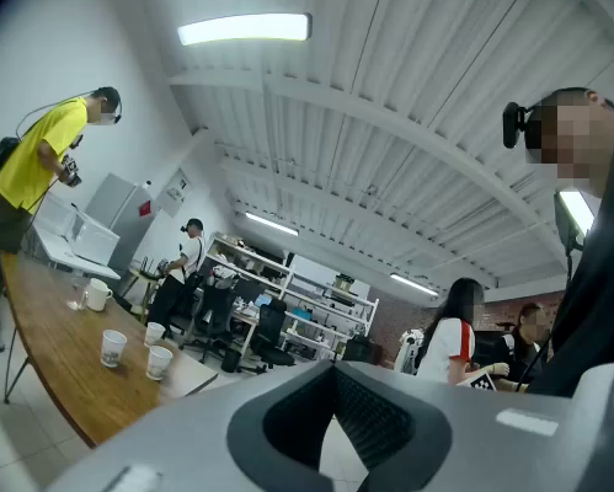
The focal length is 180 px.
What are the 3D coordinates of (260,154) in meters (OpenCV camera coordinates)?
(-0.715, -1.381, 2.668)

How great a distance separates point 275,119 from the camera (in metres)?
1.993

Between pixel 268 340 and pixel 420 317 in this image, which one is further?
pixel 420 317

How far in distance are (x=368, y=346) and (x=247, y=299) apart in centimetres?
245.8

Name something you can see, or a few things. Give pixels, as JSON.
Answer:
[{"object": "cups", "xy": [113, 348]}]

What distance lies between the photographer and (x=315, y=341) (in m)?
3.168

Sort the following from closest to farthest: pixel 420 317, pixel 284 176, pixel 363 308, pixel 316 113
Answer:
pixel 316 113 → pixel 284 176 → pixel 363 308 → pixel 420 317

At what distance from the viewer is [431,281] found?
12.050 ft

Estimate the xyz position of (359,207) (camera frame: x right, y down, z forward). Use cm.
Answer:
(80.8, -61.5, 277.4)

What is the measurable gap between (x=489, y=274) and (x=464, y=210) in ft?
6.128

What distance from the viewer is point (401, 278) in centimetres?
332.9

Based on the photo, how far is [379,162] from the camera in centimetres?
193.7

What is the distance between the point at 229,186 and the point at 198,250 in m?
2.373

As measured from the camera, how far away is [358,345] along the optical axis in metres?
3.182

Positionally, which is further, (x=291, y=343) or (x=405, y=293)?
(x=405, y=293)

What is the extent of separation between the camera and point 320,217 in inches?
141.29

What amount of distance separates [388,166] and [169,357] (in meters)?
2.365

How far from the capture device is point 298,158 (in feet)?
8.002
